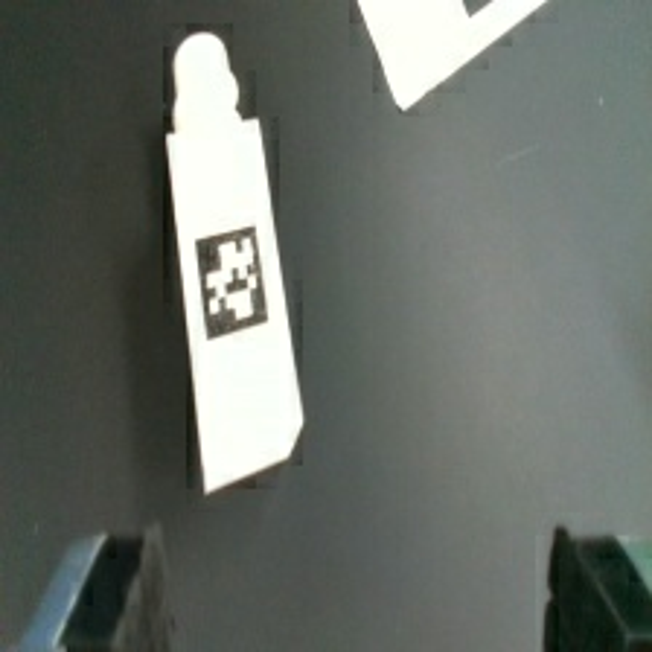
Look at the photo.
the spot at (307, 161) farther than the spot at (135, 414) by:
3.4 centimeters
